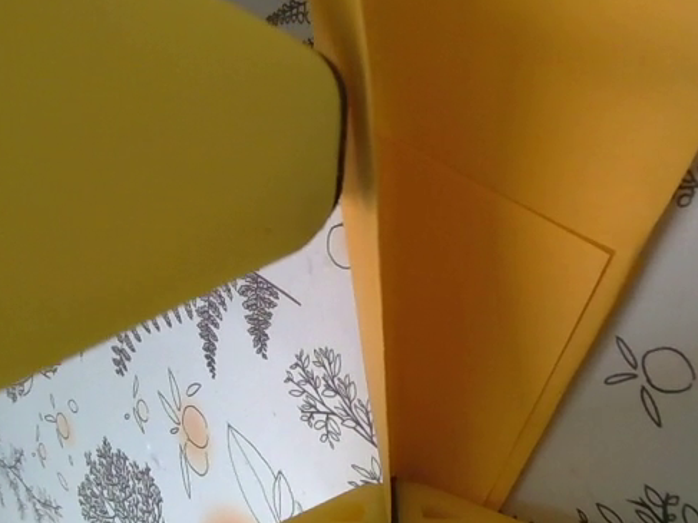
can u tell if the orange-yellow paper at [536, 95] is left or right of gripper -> Right.
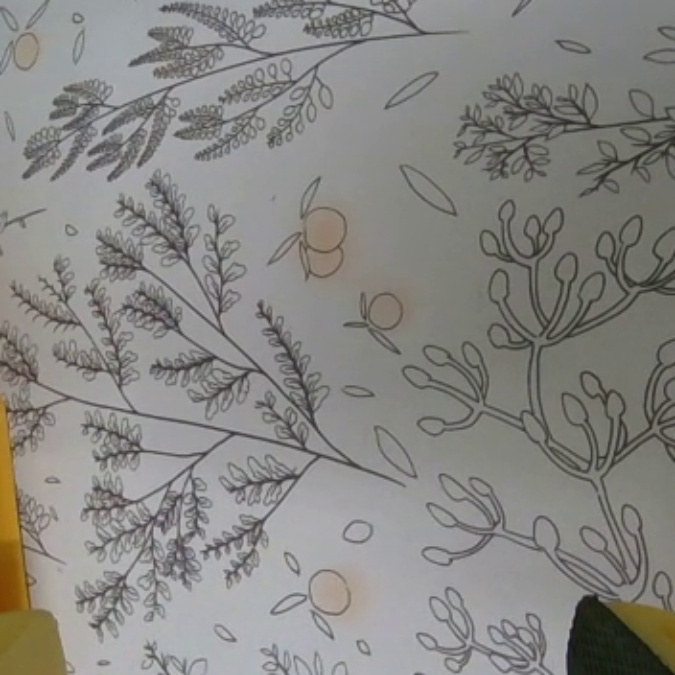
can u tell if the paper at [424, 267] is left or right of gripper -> Right.
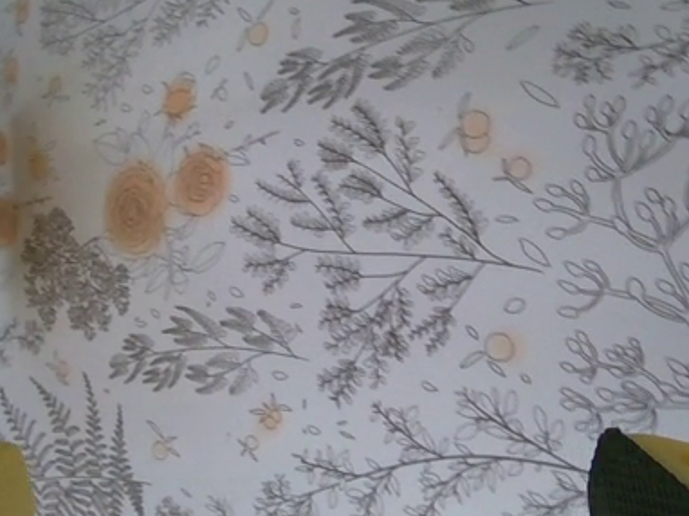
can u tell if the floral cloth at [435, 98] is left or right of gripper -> Right.
